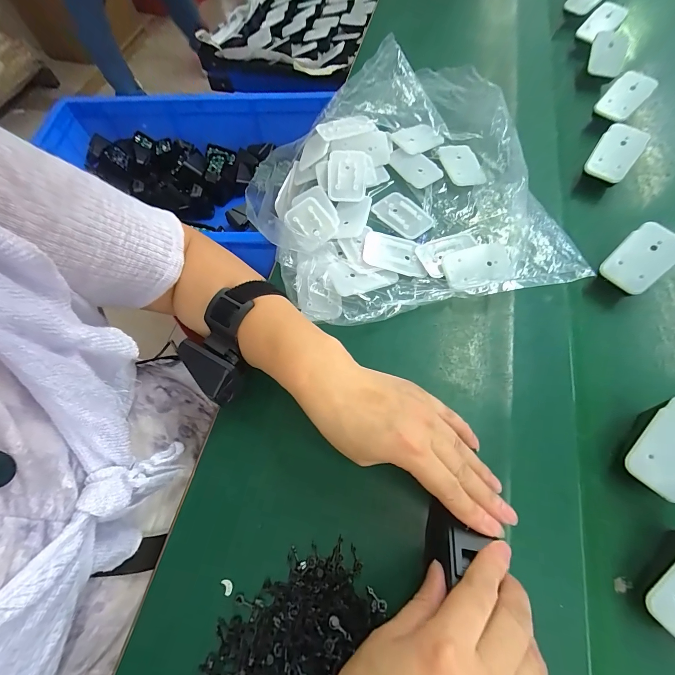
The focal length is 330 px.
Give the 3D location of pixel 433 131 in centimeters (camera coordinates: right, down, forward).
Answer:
(11.4, -24.6, 39.1)

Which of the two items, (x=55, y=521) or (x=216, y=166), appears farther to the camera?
(x=216, y=166)

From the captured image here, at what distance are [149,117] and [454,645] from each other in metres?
0.937

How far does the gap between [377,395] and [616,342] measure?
0.243 meters

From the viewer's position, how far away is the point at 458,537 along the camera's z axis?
0.217m

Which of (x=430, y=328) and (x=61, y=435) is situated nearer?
(x=61, y=435)

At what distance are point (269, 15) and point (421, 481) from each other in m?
1.120

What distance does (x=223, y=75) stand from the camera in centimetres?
80.9

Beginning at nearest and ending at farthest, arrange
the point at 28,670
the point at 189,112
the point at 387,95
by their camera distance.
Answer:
the point at 28,670 < the point at 387,95 < the point at 189,112

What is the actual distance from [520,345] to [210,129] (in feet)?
2.503

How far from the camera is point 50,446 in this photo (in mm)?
180

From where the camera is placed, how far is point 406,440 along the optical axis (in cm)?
20.6

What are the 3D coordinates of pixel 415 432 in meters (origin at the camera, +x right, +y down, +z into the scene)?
(0.050, 0.061, 0.209)

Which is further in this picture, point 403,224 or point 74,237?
point 403,224

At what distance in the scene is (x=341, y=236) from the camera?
347mm

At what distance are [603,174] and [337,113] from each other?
308mm

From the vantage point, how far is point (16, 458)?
6.27 inches

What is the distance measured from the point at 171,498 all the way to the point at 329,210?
32.3 cm

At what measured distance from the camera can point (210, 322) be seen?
0.265m

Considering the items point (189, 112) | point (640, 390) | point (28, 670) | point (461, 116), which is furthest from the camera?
point (189, 112)

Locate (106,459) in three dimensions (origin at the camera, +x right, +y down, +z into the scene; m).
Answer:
(-0.143, 0.075, 0.202)

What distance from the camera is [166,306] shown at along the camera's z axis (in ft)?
0.990

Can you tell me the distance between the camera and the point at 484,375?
0.290 metres
